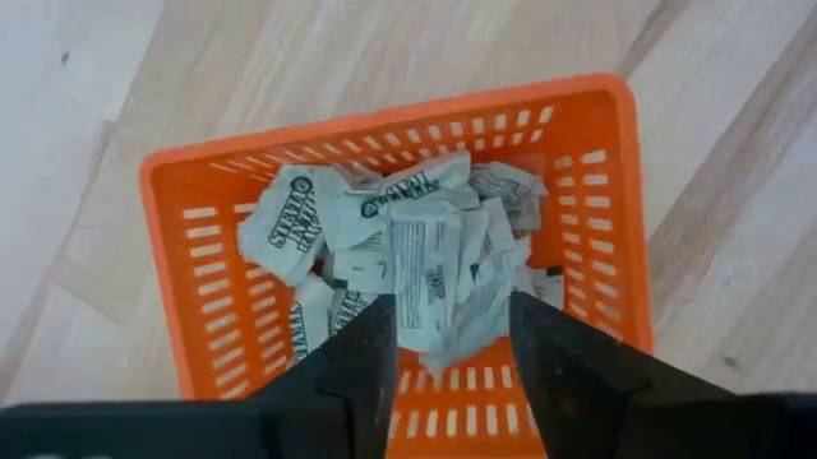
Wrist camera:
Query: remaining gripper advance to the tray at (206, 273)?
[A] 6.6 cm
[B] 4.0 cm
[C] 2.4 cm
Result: B
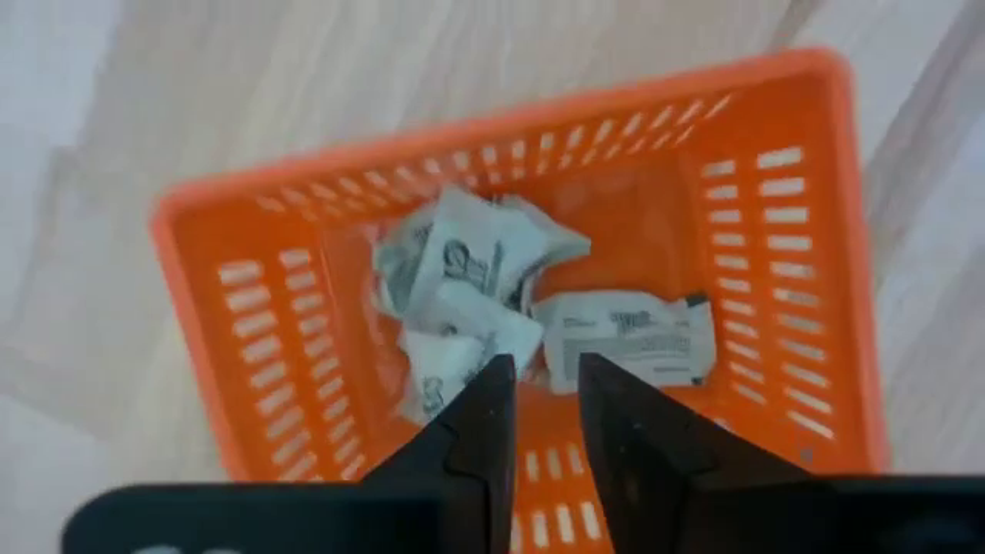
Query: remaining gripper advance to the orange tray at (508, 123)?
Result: 1.5 cm
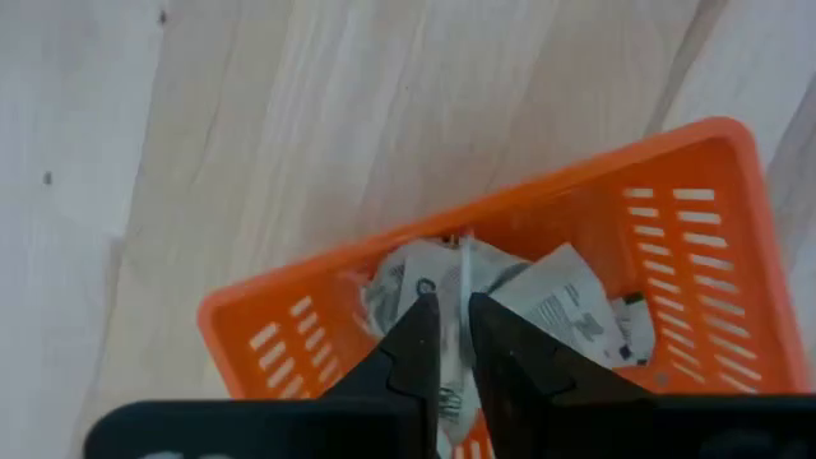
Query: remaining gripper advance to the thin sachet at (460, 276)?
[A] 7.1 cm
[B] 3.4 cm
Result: B
